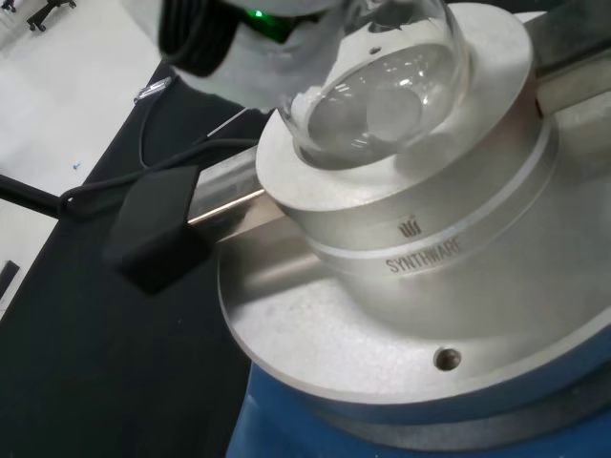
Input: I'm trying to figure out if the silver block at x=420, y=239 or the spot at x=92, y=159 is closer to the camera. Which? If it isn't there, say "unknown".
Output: Closer: the silver block at x=420, y=239
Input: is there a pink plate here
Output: no
